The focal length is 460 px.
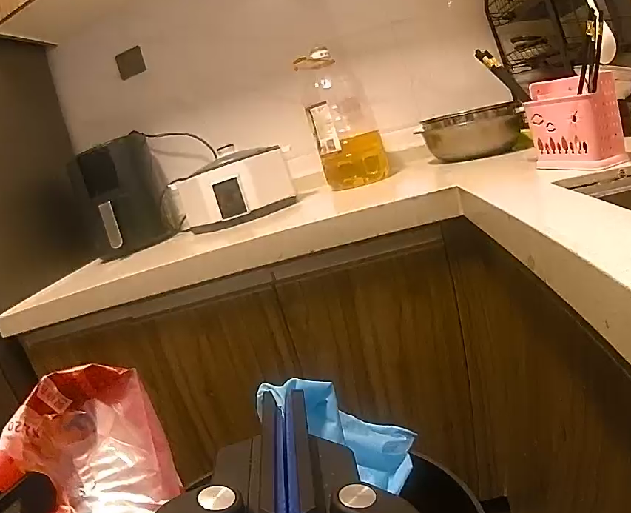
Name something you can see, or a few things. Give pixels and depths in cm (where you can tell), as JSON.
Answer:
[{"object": "bin", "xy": [455, 501]}, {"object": "blue glove", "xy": [366, 442], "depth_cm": 14.0}, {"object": "bag", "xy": [92, 457], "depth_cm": 15.5}]

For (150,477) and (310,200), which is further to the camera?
(310,200)

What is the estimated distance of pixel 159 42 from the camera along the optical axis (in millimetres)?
1204

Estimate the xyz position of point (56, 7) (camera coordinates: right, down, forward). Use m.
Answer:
(-0.674, -0.695, 0.955)

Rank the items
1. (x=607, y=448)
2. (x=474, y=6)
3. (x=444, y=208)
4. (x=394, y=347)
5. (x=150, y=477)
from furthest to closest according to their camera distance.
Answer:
(x=474, y=6) > (x=394, y=347) > (x=444, y=208) > (x=607, y=448) > (x=150, y=477)

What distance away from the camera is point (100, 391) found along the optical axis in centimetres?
16.5

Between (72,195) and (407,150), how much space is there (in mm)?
986

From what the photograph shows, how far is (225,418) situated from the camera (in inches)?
33.48

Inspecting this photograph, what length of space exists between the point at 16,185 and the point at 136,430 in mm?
1116

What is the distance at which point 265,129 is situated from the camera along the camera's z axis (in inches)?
49.09

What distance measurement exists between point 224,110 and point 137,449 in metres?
1.206

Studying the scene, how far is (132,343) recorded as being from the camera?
0.827 m

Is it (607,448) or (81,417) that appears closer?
(81,417)

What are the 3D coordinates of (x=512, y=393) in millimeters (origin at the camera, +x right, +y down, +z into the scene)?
(323, 214, 669)

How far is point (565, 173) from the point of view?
57.6 cm

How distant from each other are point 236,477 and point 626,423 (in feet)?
1.058

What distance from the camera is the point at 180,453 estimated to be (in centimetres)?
88.8

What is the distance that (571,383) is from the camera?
39.7cm
